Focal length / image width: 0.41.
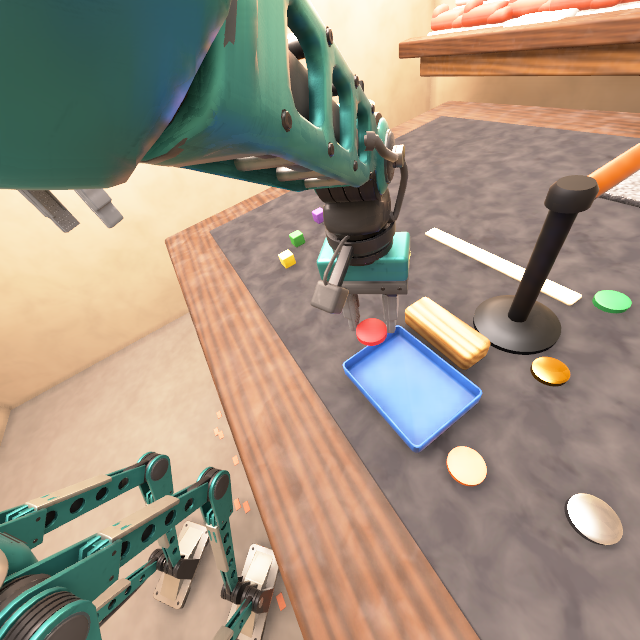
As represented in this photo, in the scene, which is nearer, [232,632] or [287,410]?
[287,410]

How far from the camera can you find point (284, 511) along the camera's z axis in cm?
35.7

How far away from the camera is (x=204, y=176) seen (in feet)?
4.794

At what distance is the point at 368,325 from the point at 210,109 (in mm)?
341

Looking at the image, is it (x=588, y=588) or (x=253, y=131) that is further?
(x=588, y=588)

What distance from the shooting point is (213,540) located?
2.351 ft

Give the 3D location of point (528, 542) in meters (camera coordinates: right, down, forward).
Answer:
(0.212, 0.226, 0.284)

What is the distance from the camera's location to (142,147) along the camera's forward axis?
65 mm

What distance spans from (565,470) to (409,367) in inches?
8.12

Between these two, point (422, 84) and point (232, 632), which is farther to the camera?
point (422, 84)

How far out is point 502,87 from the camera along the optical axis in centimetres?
147.7

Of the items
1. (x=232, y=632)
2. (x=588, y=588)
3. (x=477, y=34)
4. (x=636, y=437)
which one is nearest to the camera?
(x=588, y=588)

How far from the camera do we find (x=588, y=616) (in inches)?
9.69

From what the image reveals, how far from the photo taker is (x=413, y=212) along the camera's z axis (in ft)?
2.355

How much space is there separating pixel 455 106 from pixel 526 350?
1233 millimetres

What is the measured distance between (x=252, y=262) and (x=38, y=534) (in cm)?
68.5

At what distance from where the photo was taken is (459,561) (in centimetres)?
28.7

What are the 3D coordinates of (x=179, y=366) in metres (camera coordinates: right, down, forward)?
(-0.784, 0.260, 1.560)

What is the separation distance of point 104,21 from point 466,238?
26.65 inches

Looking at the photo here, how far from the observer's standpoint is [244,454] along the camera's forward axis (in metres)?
0.418

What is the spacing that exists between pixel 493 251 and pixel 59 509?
1.013 meters

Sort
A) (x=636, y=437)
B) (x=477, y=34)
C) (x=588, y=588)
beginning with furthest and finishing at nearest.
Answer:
(x=477, y=34) > (x=636, y=437) > (x=588, y=588)

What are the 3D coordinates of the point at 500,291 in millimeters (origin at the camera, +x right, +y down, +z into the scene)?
(319, -50, 494)
